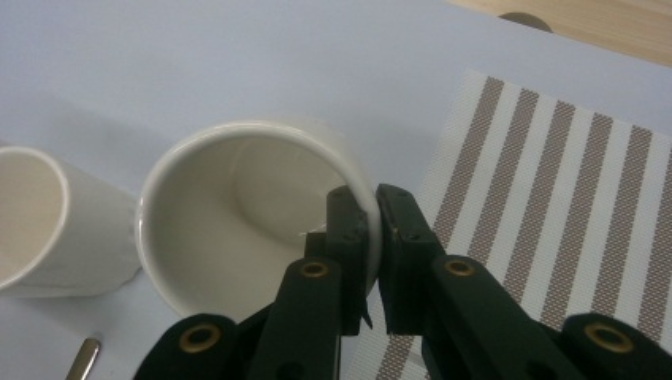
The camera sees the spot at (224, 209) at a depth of 14.9 cm.
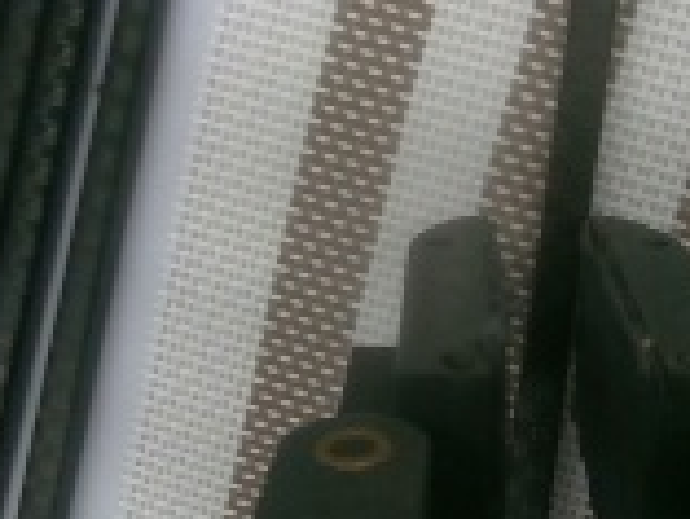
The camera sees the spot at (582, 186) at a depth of 11.0 cm.
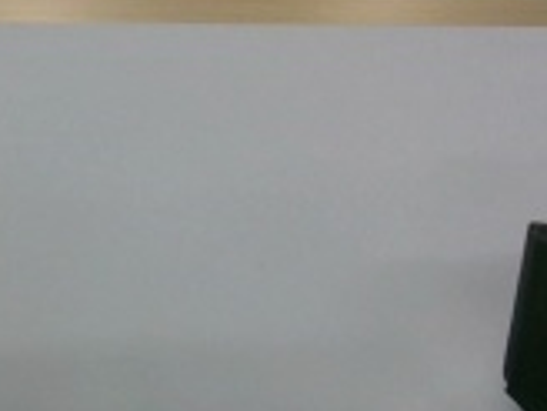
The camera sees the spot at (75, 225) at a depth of 25.1 cm.
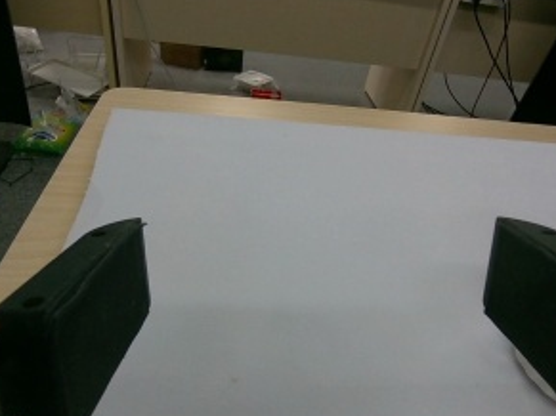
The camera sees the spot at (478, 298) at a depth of 24.3 cm.
